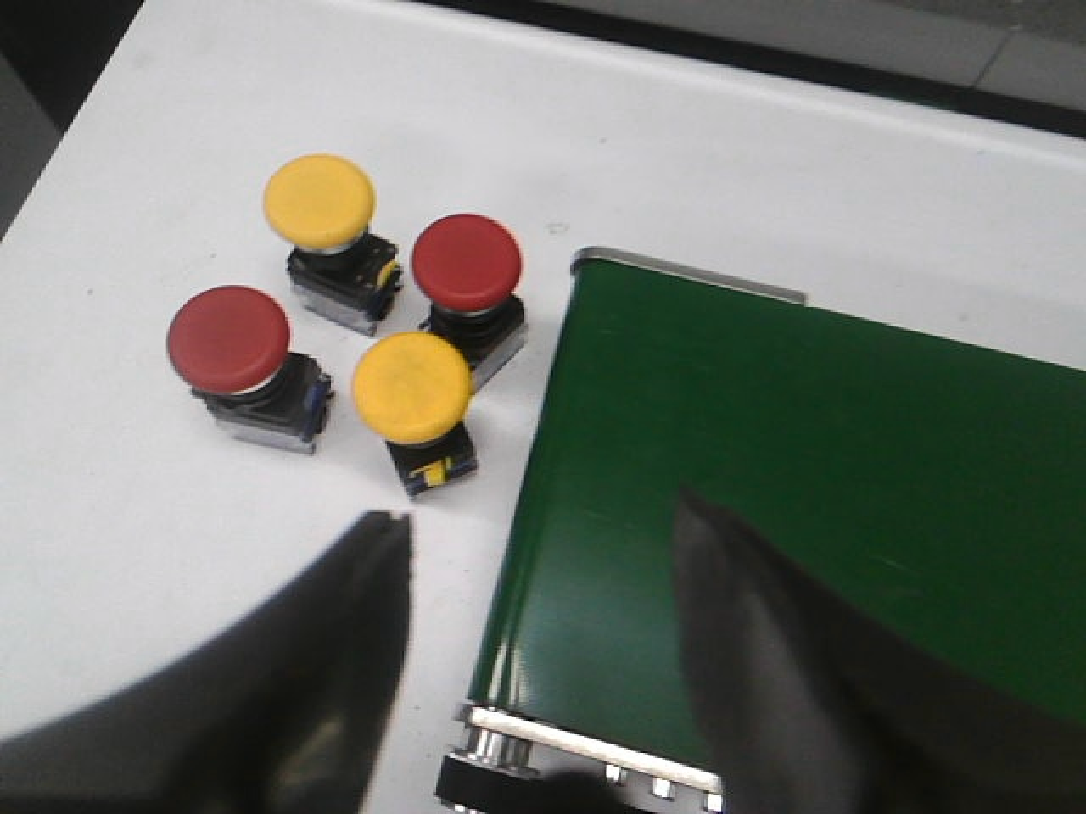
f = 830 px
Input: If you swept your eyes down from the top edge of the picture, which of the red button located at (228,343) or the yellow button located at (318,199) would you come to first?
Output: the yellow button
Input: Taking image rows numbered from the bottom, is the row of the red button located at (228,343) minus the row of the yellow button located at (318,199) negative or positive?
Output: negative
